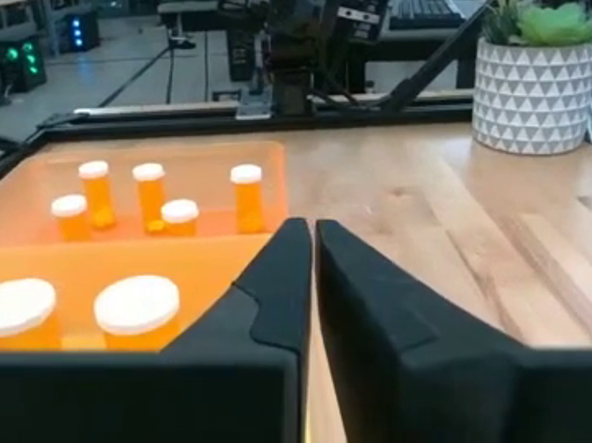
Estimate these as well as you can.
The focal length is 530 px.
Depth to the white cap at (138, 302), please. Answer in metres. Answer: 0.283
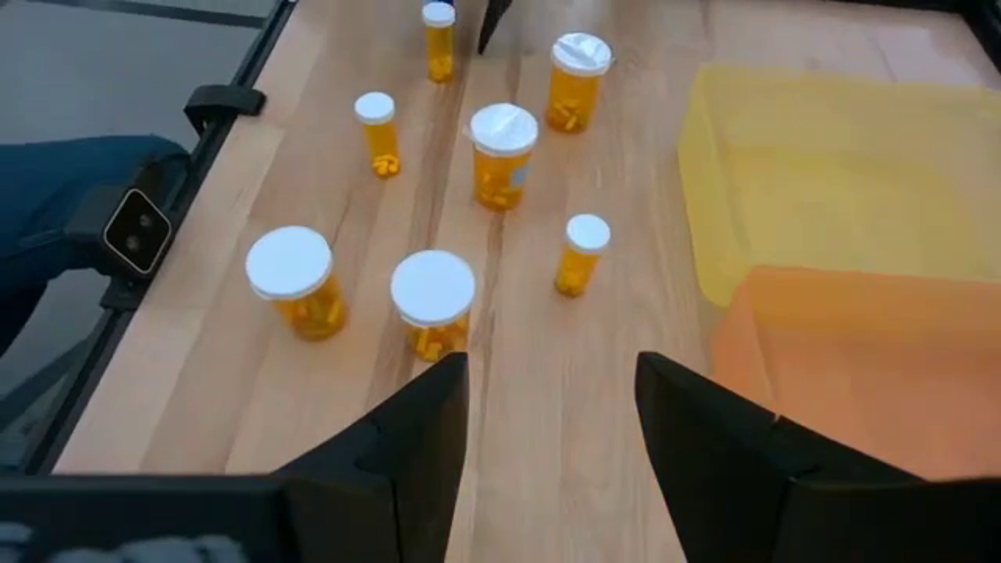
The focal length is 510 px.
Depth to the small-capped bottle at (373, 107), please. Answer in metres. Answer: 0.348
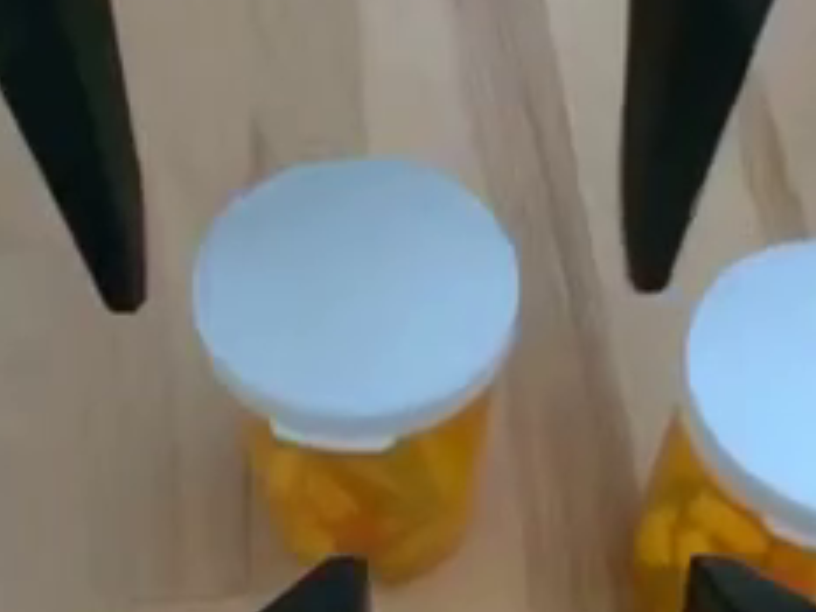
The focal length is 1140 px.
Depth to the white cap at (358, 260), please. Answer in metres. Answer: 0.160
